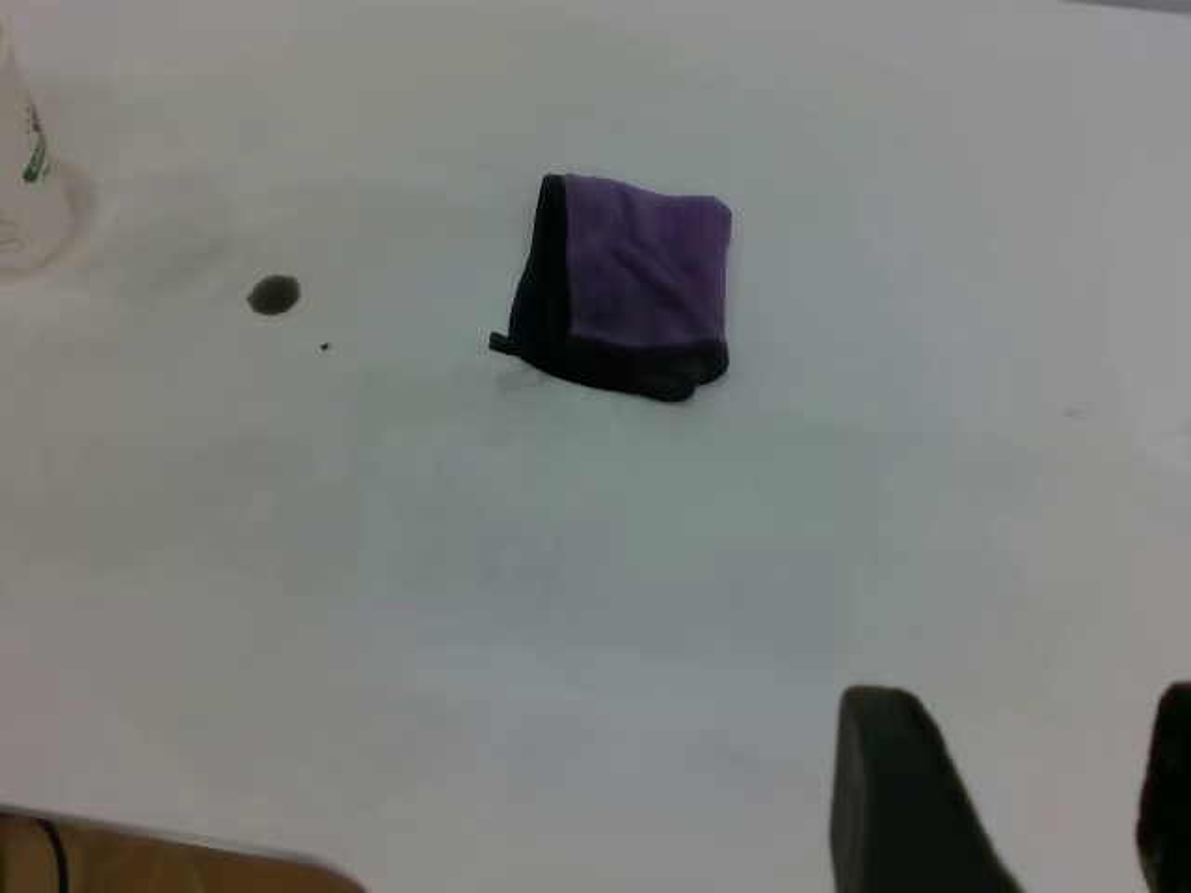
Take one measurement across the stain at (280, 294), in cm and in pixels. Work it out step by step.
True size ≈ 2.7 cm
Edge pixels: (248, 294), (300, 294)
Apparent size = 300 - 248 = 52 px
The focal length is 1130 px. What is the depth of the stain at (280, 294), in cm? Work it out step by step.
Depth = focal length * true size / apparent size = 1130 * 2.7 / 52 = 58.7 cm
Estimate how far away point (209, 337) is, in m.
0.582
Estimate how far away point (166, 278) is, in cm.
60.1
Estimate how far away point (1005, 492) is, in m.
0.538
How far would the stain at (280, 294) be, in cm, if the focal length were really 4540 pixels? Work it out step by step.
Depth = focal length * true size / apparent size = 4540 * 2.7 / 52 = 235.7 cm
